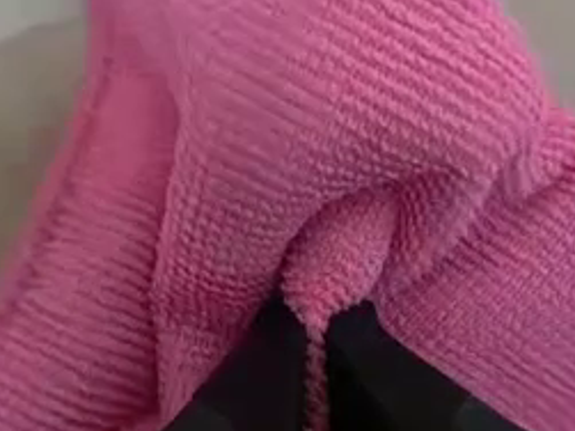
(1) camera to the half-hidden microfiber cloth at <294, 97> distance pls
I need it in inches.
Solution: 3.8 in
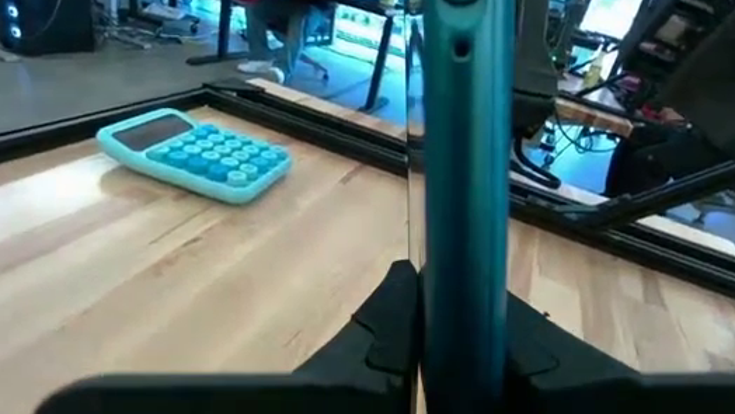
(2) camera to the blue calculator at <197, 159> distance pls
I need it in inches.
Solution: 17.0 in
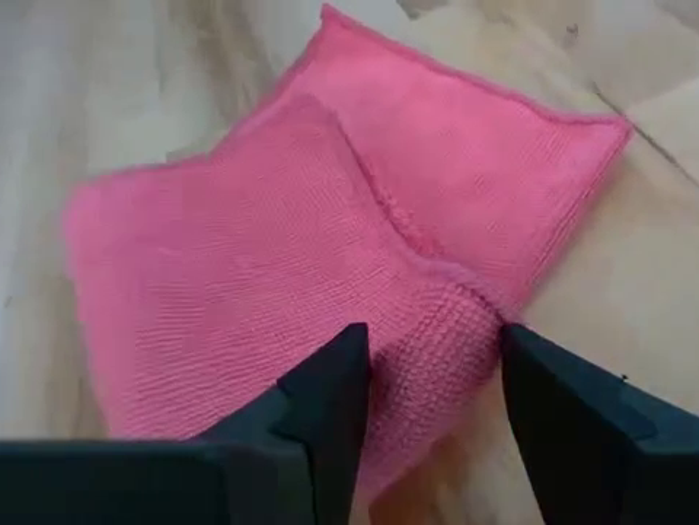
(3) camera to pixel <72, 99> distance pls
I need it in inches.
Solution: 11.6 in
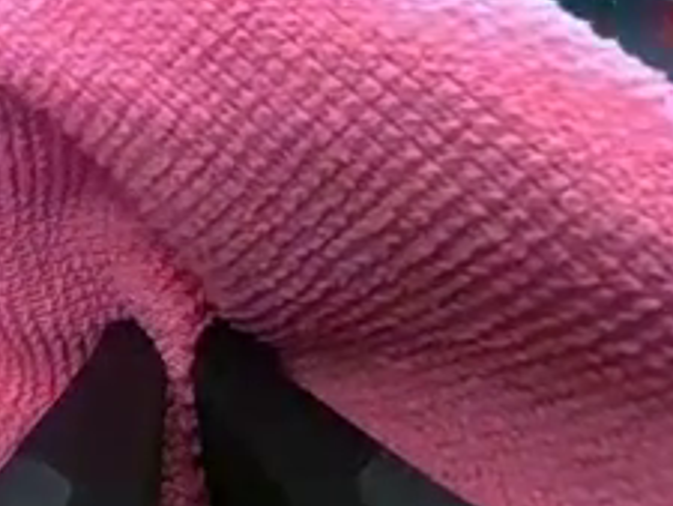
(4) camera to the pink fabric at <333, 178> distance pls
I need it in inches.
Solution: 3.4 in
